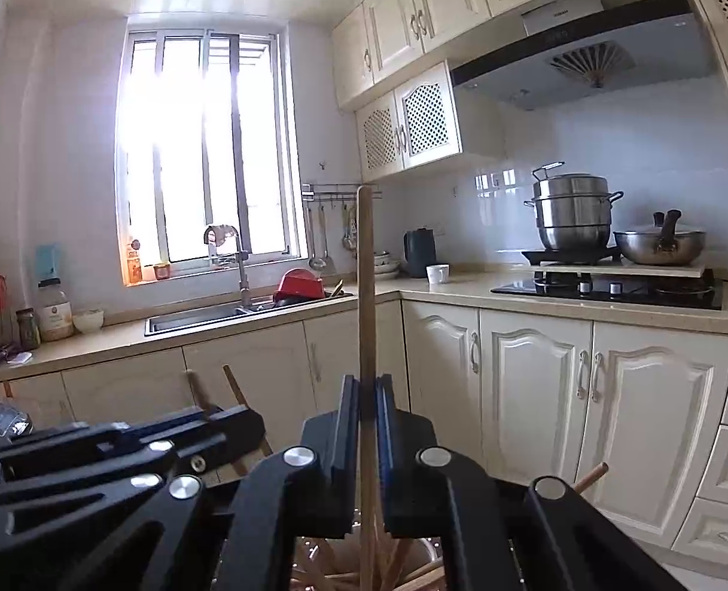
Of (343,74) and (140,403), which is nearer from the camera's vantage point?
(140,403)

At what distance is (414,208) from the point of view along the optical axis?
2.164m

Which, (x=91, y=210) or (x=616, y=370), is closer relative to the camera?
(x=616, y=370)

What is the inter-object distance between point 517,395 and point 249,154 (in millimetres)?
1679

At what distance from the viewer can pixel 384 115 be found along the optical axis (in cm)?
175.8

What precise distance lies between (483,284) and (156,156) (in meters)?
1.584

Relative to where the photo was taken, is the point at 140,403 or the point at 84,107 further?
the point at 84,107

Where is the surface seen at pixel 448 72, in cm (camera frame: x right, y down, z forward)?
(35.5, -94.4, 133.0)

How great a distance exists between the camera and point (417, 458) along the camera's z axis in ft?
0.255

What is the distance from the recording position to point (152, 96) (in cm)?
142.8

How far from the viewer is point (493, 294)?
1.151m

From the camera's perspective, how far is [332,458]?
8.0cm

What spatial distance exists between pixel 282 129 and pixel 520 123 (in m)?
1.225

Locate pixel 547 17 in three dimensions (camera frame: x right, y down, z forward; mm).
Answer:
(595, -909, 834)

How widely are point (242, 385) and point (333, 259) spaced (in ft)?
3.204

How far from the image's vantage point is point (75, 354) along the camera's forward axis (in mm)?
851

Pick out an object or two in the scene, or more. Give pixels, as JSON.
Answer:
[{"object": "upright chopstick", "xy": [366, 306]}]

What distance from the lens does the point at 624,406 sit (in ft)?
2.449
